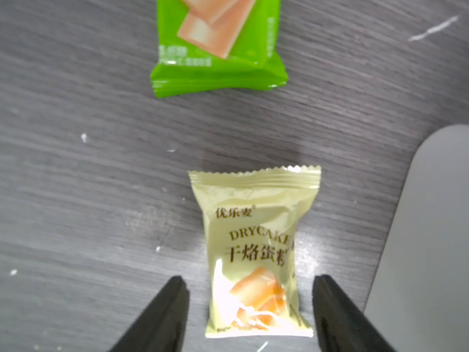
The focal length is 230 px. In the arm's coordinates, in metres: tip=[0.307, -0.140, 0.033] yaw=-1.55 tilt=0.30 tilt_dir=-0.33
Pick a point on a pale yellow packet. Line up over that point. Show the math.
Pale yellow packet: pixel (253, 246)
Going straight down, the gripper lands at: (241, 279)
Gap right in the picture: about 0.005 m
Gap up in the picture: about 0.015 m
Picture right, in the arm's axes = (cos(yaw), sin(yaw)) = (cos(-1.55), sin(-1.55)) = (0.021, -1.000)
Picture up, in the arm's axes = (-sin(yaw), cos(yaw)) = (1.000, 0.021)
Move = gap right * picture right + gap up * picture up = 0.005 * (0.021, -1.000) + 0.015 * (1.000, 0.021) = (0.015, -0.005) m
New position = tip + move = (0.307, -0.140) + (0.015, -0.005) = (0.322, -0.145) m
Length of the move = sqrt(0.015^2 + (-0.005)^2) = 0.016 m
Lined up before the move (within 0.02 m)? 0.016 < 0.02, so yes
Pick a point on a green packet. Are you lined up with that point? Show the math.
Green packet: pixel (217, 27)
Going straight down, the gripper lands at: (241, 279)
Gap right in the picture: about -0.007 m
Gap up in the picture: about 0.096 m
Picture right, in the arm's axes = (cos(yaw), sin(yaw)) = (cos(-1.55), sin(-1.55)) = (0.021, -1.000)
Picture up, in the arm's axes = (-sin(yaw), cos(yaw)) = (1.000, 0.021)
Move = gap right * picture right + gap up * picture up = -0.007 * (0.021, -1.000) + 0.096 * (1.000, 0.021) = (0.096, 0.009) m
New position = tip + move = (0.307, -0.140) + (0.096, 0.009) = (0.403, -0.131) m
Length of the move = sqrt(0.096^2 + 0.009^2) = 0.096 m
Lined up (within 0.02 m)? 0.096 >= 0.02, so no
